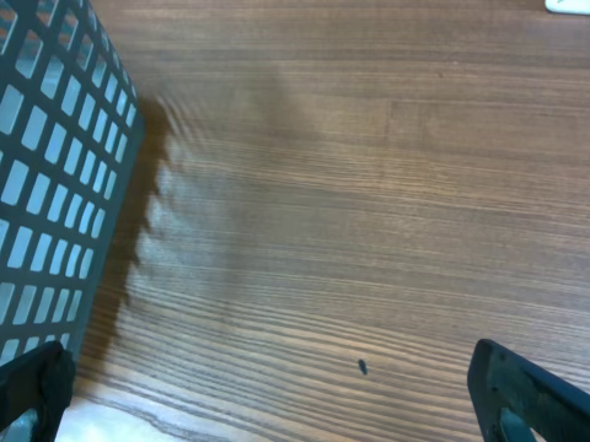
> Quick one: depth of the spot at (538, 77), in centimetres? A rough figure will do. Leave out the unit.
40
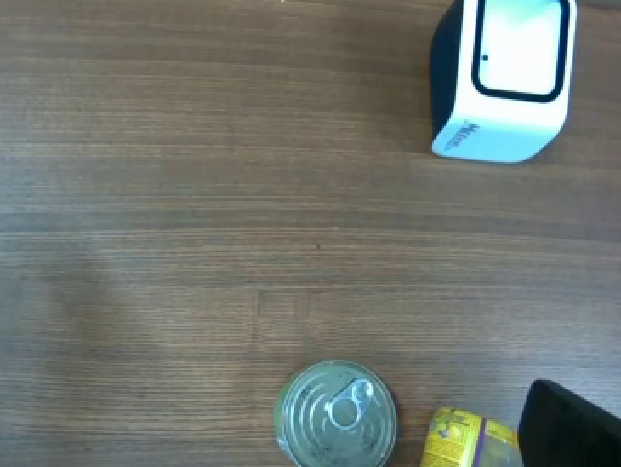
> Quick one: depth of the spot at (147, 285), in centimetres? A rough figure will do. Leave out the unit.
38
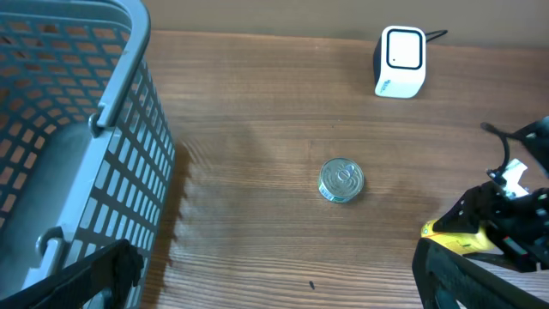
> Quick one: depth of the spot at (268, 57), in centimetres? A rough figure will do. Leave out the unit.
63
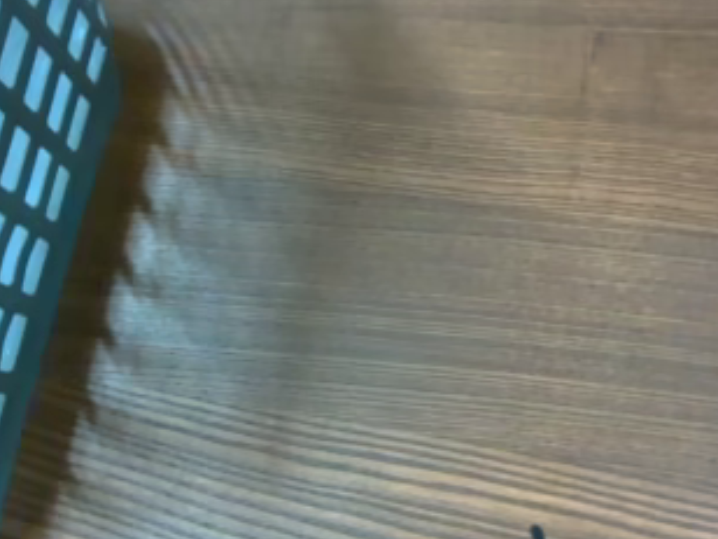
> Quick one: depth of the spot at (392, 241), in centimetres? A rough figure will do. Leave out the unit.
38
